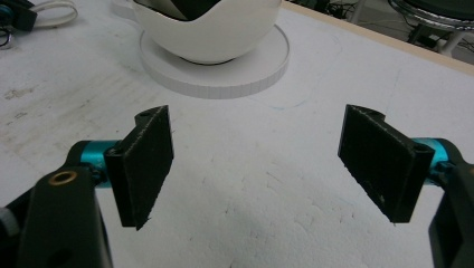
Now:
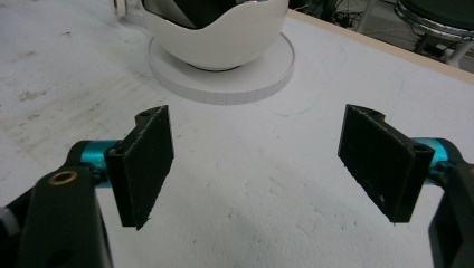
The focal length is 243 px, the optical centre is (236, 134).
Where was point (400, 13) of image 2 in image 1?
[394, 4]
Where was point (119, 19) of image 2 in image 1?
[107, 12]
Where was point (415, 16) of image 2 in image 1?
[408, 6]
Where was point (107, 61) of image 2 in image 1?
[97, 57]
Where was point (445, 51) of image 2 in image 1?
[438, 42]
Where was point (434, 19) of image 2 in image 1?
[427, 9]
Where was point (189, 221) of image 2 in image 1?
[185, 218]
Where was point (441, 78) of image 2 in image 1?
[436, 68]
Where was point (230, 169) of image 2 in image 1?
[226, 164]
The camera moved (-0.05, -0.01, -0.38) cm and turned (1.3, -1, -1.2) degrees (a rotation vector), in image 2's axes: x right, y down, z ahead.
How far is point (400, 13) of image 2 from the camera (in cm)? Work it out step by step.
In image 1: (394, 4)
Lens distortion: small
With the camera's turn undone = (394, 4) rotated by (-1.3, 1, 1.2) degrees = (401, 13)
Shift in x = 401 − 400 = 1 px, too small to triangulate
Depth ≈ 81.2 cm
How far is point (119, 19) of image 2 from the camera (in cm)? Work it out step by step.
In image 1: (107, 12)
Lens distortion: small
With the camera's turn undone = (107, 12) rotated by (-1.3, 1, 1.2) degrees = (116, 17)
Shift in x = 116 − 119 = -3 px, too small to triangulate
Depth ≈ 32.9 cm
